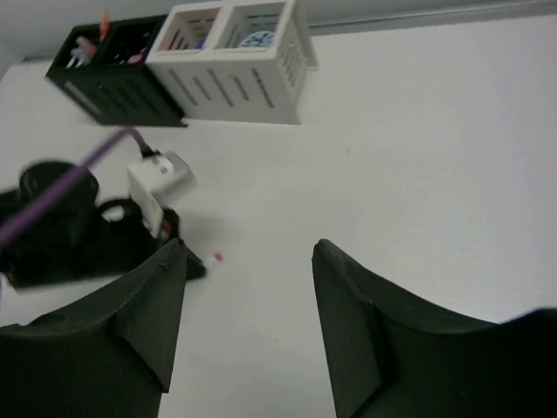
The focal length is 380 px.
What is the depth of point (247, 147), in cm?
54.4
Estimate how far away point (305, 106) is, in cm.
54.3
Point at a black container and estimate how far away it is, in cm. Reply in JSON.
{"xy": [118, 91], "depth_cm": 55.6}
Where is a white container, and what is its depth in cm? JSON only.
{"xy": [218, 79], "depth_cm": 48.9}
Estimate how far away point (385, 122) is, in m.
0.488
